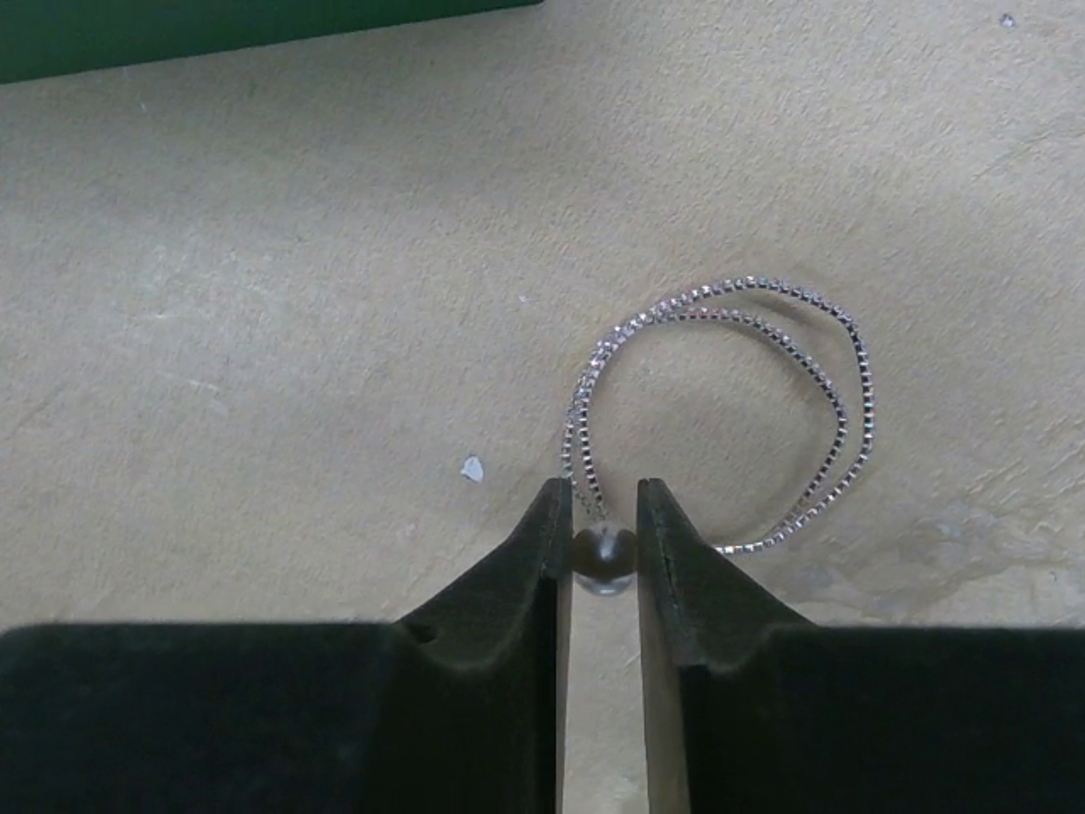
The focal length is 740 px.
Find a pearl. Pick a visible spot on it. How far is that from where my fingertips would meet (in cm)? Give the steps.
Where the fingertips would meet: at (605, 494), depth ≈ 15.0 cm
Pearl: at (607, 543), depth ≈ 16.7 cm
Forward = object depth - fingertip depth = 16.7 - 15.0 = 1.7 cm
Right of the fingertips ≈ 0.0 cm
Down from the fingertips ≈ 1.3 cm
Straight-line distance = √(forward² + right² + down²) = √(1.7² + 0.0² + 1.3²) = 2.1 cm
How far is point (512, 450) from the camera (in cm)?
16.4
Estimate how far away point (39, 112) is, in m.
0.141
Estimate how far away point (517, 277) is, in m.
0.152
